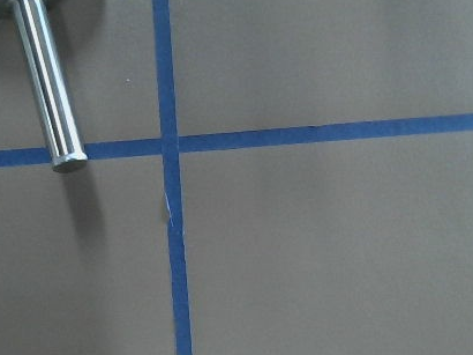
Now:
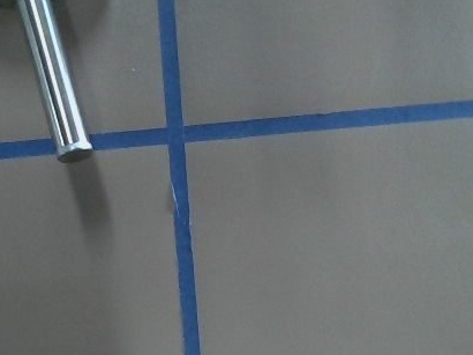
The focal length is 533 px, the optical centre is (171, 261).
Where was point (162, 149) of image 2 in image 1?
[156, 159]
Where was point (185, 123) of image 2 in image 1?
[179, 133]
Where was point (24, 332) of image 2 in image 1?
[17, 340]
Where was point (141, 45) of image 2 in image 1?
[136, 56]
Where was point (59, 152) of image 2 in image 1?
[54, 162]
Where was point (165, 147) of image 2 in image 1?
[159, 157]
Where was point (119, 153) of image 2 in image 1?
[113, 162]
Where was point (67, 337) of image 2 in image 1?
[60, 345]
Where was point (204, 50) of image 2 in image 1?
[199, 62]
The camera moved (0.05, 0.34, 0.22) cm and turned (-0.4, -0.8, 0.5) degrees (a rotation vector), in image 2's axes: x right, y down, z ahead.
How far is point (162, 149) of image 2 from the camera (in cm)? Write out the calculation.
Match in image 1: (156, 159)
Lens distortion: small
Without the rotation = (156, 159) rotated by (0.4, 0.8, -0.5) degrees = (163, 155)
Disparity in y = 155 − 149 = 6 px, too small to triangulate
Depth ≈ 32.0 cm
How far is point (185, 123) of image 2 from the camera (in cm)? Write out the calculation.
Match in image 1: (179, 133)
Lens distortion: small
Without the rotation = (179, 133) rotated by (0.4, 0.8, -0.5) degrees = (185, 129)
Disparity in y = 129 − 123 = 6 px, too small to triangulate
Depth ≈ 31.8 cm
